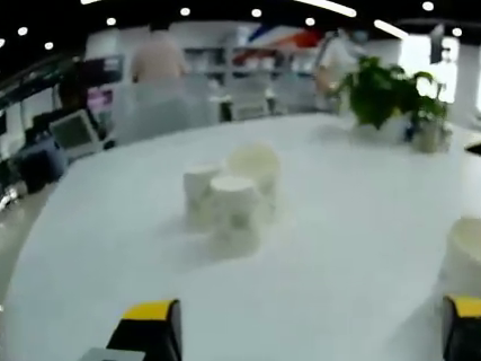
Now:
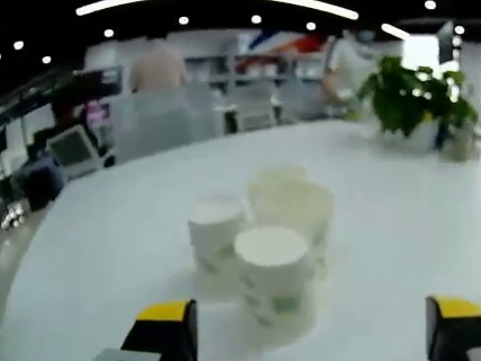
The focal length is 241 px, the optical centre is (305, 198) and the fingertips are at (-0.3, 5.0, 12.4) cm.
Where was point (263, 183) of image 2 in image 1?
[238, 155]
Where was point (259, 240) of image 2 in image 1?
[228, 182]
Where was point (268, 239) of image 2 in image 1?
[233, 182]
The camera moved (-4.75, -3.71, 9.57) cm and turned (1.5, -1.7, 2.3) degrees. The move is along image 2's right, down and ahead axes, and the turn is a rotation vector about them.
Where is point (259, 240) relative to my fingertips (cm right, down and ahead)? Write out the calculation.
In image 1: (228, 182)
Lens distortion: small
Corrected for the turn = (228, 182) rotated by (-1.5, 1.7, -2.3) degrees = (235, 191)
Disparity in y = 191 - 240 = -49 px
Pixels from centre = 191 - 198 = -7 px
Depth = (focal length × move down - pixels from centre × move ahead) / disparity = (241 × (-3.71) - (-7) × 9.57) / (-49) = (-894.11 - (-66.99)) / (-49) = -827.12 / (-49) = 16.9 cm
Right of the camera = (x - centre x) × depth / focal length = (259 - 305) × 16.9 / 241 = -3.2 cm
Down from the camera = (y - centre y) × depth / focal length = (240 - 198) × 16.9 / 241 = 2.9 cm
Offset = (right, down, depth) - fingertips = (-3.2, 2.9, 16.9) - (-0.3, 5.0, 12.4) = (-2.9, -2.1, 4.5) cm
Is that point where the fingertips would close? no
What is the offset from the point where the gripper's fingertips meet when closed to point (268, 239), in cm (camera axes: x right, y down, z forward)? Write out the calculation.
In image 1: (233, 182)
Lens distortion: small
Corrected for the turn = (233, 182) rotated by (-1.5, 1.7, -2.3) degrees = (240, 191)
Disparity in y = 191 - 239 = -48 px
Pixels from centre = 191 - 198 = -7 px
Depth = (focal length × move down - pixels from centre × move ahead) / disparity = (241 × (-3.71) - (-7) × 9.57) / (-48) = (-894.11 - (-66.99)) / (-48) = -827.12 / (-48) = 17.2 cm
Right of the camera = (x - centre x) × depth / focal length = (268 - 305) × 17.2 / 241 = -2.6 cm
Down from the camera = (y - centre y) × depth / focal length = (239 - 198) × 17.2 / 241 = 2.9 cm
Offset = (right, down, depth) - fingertips = (-2.6, 2.9, 17.2) - (-0.3, 5.0, 12.4) = (-2.3, -2.1, 4.8) cm
Is that point where the fingertips would close? no
